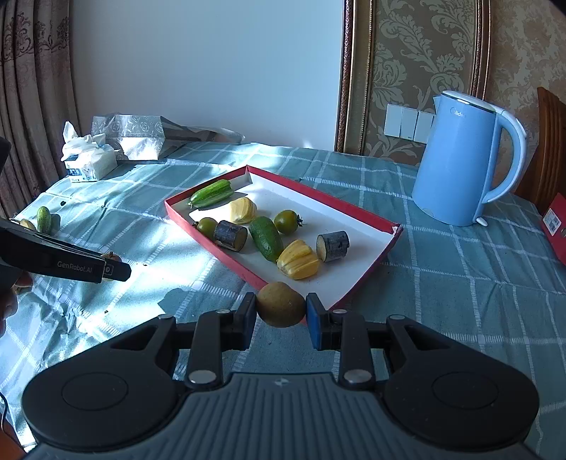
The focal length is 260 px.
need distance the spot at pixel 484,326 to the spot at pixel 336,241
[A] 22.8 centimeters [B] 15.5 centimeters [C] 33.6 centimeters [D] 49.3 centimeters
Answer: A
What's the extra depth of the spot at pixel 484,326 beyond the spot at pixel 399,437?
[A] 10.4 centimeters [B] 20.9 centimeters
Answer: B
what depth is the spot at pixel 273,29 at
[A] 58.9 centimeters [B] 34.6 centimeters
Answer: A
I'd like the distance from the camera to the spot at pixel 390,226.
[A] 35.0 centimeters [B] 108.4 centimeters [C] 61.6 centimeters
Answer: A
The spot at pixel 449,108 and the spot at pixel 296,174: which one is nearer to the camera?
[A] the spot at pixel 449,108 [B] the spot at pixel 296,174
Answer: A
